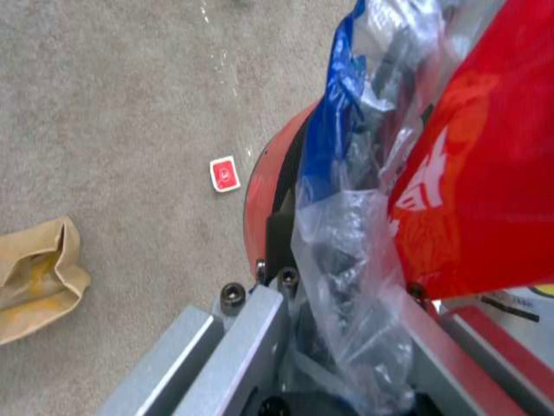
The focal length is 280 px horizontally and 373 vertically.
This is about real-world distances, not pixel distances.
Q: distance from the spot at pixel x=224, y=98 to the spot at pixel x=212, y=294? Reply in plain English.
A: I get 11.3 inches.
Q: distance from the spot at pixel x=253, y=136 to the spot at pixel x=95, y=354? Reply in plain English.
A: I get 15.1 inches.
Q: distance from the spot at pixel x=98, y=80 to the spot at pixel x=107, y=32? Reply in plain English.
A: I get 2.9 inches.
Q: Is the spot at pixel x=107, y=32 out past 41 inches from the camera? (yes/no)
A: No
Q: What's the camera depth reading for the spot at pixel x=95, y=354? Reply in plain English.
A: It's roughly 15.8 inches from the lens.
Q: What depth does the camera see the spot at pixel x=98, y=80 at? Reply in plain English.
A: I'd estimate 18.8 inches.
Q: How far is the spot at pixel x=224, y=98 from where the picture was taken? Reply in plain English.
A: The camera is 22.1 inches from the spot at pixel x=224, y=98.
